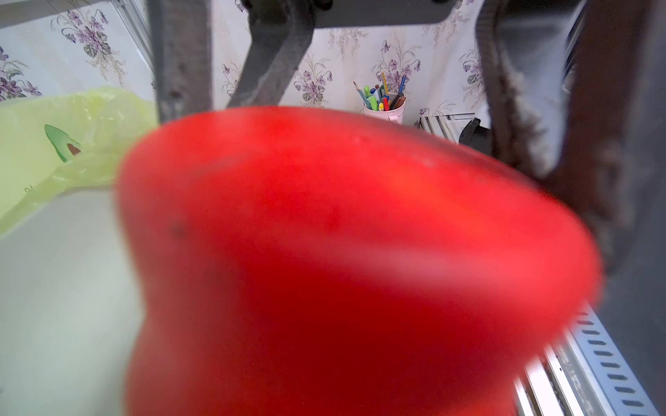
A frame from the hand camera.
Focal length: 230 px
Quick check: how far is the point at (441,95) from the point at (316,101)? (in metres) Round it. Return JSON.
=> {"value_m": 0.36}
distance from camera to the point at (62,298)? (in metres) Round it. Return JSON.
=> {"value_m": 0.07}
Compute the norm of the vector from the point at (112,36) to the point at (62,298). (in metres) Round it. Return JSON.
=> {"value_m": 0.76}
Compare the depth of the point at (594,330) and the point at (112,36); which is closer to the camera? Return JSON.
=> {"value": "point at (594,330)"}
Range to the point at (592,387)? (in metres) Round it. Return JSON.
=> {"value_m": 0.26}
